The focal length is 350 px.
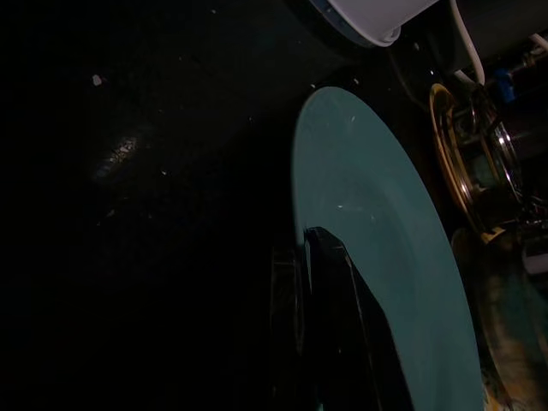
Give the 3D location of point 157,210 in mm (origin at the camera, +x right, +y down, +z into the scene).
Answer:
(-40, 2, 119)

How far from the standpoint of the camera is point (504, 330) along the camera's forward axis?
29.2 cm

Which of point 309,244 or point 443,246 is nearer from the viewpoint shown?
point 309,244

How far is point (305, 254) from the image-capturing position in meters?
0.093

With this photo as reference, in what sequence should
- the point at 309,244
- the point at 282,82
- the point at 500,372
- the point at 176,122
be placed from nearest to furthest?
the point at 309,244 → the point at 176,122 → the point at 282,82 → the point at 500,372

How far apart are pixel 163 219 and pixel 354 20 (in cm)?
24.0

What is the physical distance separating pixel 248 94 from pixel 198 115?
0.129ft

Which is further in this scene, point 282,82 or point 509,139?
point 509,139

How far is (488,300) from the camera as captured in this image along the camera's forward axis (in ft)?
1.011

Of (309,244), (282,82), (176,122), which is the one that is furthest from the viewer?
(282,82)

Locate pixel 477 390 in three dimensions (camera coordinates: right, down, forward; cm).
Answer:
(10.9, 10.1, 18.8)

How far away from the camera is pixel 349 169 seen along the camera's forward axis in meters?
0.192

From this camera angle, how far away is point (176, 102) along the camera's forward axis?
141 millimetres

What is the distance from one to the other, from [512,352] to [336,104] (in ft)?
0.858

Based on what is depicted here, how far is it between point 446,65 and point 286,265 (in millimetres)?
525

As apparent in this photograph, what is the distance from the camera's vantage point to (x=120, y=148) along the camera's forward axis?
11.6cm

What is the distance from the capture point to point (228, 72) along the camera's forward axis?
171 millimetres

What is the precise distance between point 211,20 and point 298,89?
0.210ft

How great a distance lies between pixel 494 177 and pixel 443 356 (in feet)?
0.777

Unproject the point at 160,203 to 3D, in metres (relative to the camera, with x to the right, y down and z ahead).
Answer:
(-0.040, 0.000, 0.121)

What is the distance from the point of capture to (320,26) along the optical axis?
0.271 metres

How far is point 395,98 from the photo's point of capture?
0.338 m

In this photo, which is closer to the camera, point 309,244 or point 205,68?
point 309,244
